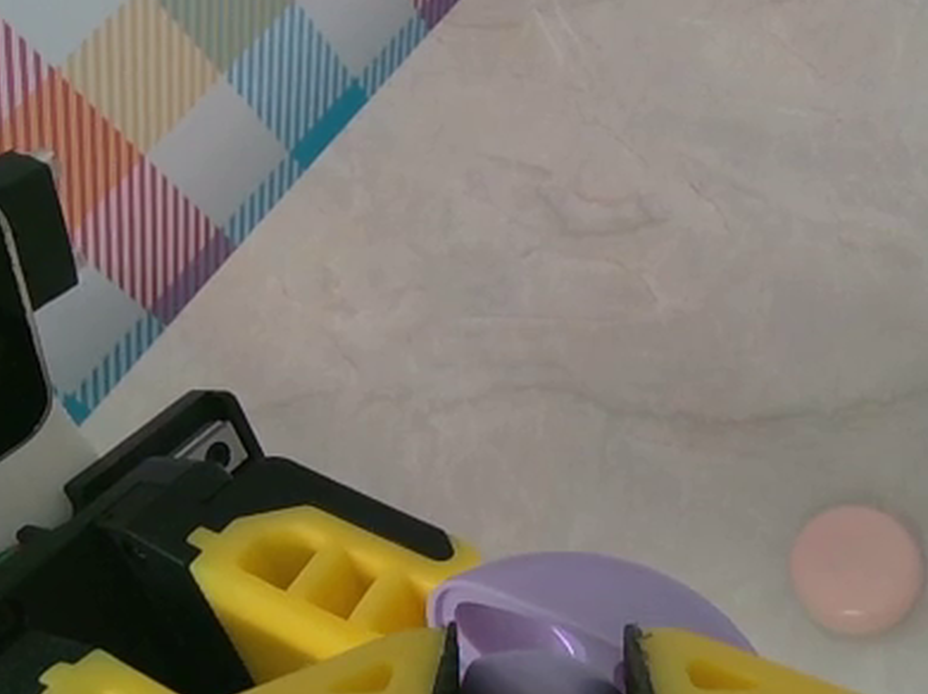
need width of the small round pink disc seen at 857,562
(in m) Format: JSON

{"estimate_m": 0.048}

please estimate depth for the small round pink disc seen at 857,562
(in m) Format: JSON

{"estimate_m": 0.352}

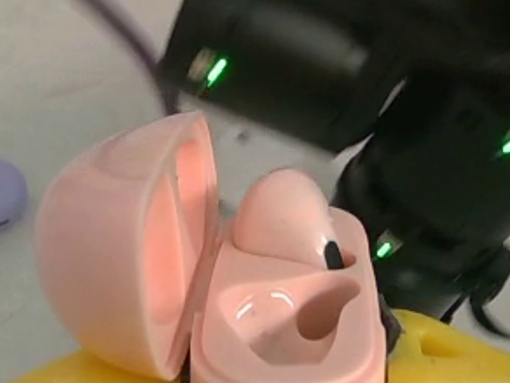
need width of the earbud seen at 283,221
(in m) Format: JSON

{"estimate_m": 0.012}

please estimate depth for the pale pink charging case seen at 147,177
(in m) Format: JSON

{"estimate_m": 0.068}

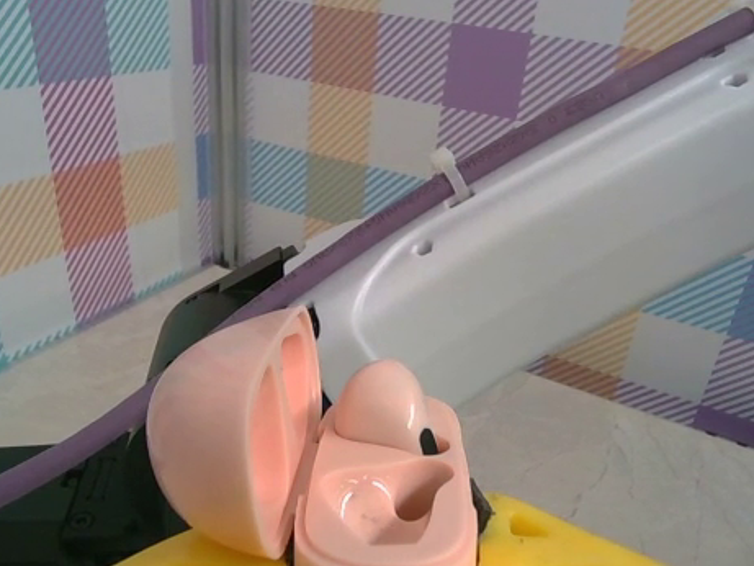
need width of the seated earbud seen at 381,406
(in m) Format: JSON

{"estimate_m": 0.012}

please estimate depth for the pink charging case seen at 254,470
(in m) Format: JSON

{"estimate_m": 0.063}

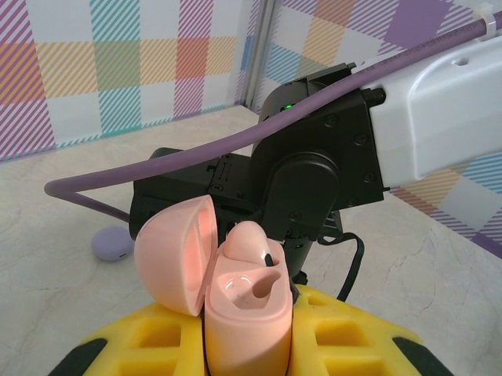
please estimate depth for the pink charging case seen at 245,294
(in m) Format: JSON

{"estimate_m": 0.076}

